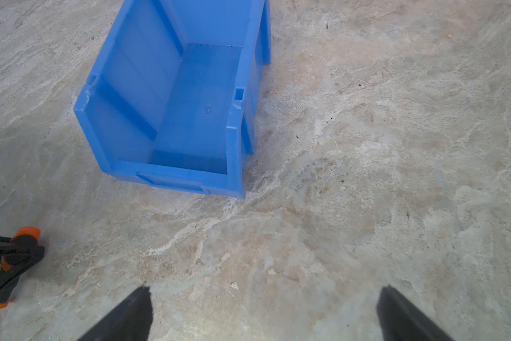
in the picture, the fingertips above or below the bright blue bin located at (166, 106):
Below
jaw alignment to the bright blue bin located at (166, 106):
Left 14 centimeters / up 0 centimeters
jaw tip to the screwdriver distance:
33 centimeters
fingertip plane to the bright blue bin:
28 centimeters
